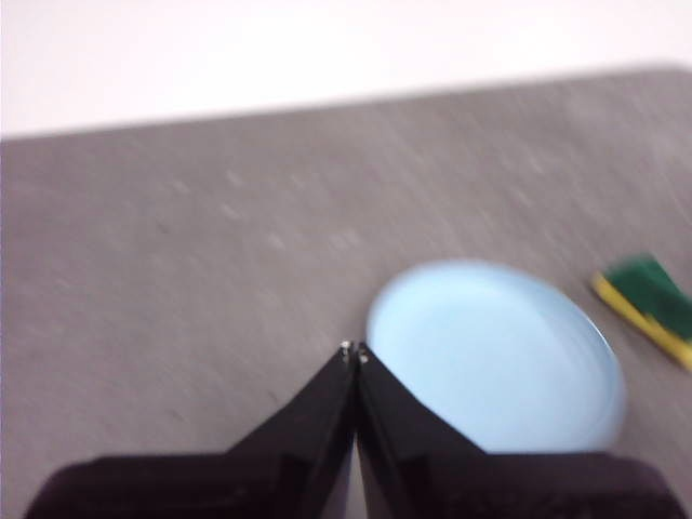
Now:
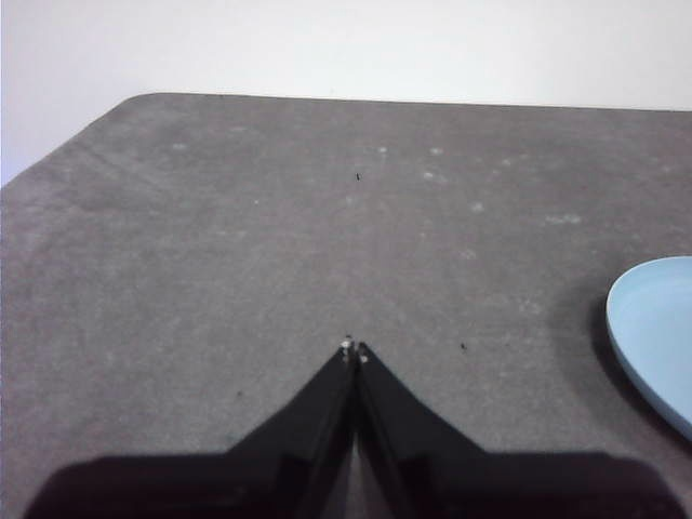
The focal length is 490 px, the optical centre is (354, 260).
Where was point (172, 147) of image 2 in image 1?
out of view
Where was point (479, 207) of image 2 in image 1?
[275, 237]
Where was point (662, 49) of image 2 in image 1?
[414, 42]
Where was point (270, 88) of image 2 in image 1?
[48, 123]
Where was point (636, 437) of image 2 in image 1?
hidden
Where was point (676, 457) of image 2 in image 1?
hidden
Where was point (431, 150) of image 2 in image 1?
[228, 177]
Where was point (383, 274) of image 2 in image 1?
[195, 334]
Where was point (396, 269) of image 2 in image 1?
[206, 326]
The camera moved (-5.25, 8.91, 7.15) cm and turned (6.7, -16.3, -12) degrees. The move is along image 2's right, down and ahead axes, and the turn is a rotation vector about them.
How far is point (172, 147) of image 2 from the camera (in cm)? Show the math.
Same point in image 1: out of view, so can't triangulate
Depth ~ 57.0 cm
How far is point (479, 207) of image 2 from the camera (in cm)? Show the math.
Same point in image 1: (275, 237)
Lens distortion: small
Without the rotation = (275, 237) rotated by (-6.7, 16.3, 12) degrees = (415, 293)
Disparity in y = 293 - 207 = 86 px
Pixels from centre = 293 - 260 = 33 px
Depth = (focal length * move down - pixels from centre * move ahead) / disparity = (490 * 8.91 - 33 * 7.15) / 86 = (4365.9 - 235.95) / 86 = 4129.95 / 86 = 48.0 cm
